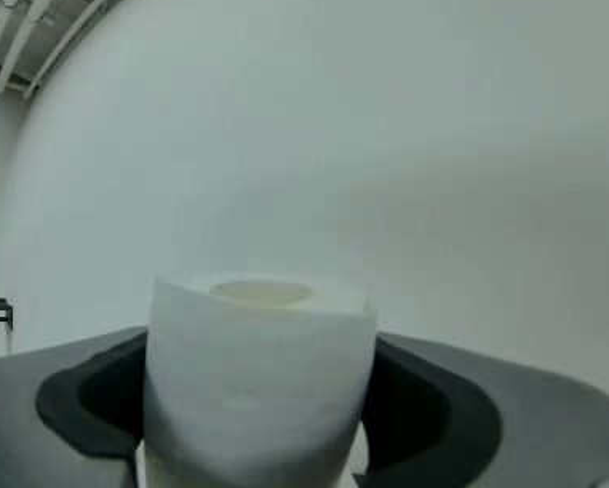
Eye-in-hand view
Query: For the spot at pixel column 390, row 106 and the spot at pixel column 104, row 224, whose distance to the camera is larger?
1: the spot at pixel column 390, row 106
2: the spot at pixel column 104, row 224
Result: 2
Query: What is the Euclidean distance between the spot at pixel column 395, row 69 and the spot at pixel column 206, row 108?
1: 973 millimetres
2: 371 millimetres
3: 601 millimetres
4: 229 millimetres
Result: 4
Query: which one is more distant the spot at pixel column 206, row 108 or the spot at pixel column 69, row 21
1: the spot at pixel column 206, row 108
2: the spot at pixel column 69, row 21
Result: 2
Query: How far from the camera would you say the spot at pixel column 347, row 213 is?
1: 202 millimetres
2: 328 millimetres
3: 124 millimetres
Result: 1
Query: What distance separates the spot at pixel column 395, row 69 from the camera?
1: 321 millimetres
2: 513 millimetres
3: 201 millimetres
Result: 3
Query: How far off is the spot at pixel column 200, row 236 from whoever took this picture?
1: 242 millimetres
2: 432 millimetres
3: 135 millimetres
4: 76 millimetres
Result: 1
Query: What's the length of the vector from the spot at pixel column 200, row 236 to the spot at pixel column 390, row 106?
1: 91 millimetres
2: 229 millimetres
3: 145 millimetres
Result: 2
